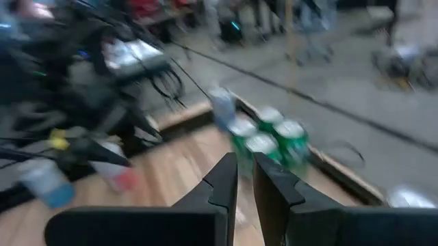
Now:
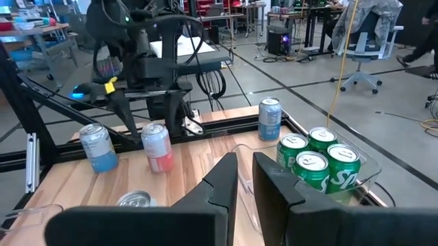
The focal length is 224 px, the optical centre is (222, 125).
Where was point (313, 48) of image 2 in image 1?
[264, 29]
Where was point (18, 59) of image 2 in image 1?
out of view
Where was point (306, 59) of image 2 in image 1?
[261, 41]
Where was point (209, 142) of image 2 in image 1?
[168, 147]
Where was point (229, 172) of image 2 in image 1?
on the gripper
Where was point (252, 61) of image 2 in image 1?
[208, 53]
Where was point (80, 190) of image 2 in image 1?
[36, 234]
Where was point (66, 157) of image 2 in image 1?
[13, 202]
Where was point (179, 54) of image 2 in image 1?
[124, 63]
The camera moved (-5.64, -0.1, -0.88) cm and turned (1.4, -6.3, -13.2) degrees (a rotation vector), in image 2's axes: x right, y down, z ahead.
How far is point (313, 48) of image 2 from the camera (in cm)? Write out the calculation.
Match in image 1: (264, 29)
Lens distortion: small
With the camera's turn undone = (264, 29) rotated by (-1.4, 6.3, 13.2) degrees = (310, 48)
Shift in x = 310 − 313 = -3 px, too small to triangulate
Depth ≈ 516.4 cm
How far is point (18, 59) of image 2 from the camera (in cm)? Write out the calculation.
Match in image 1: out of view, so can't triangulate
Depth ≈ 356.4 cm
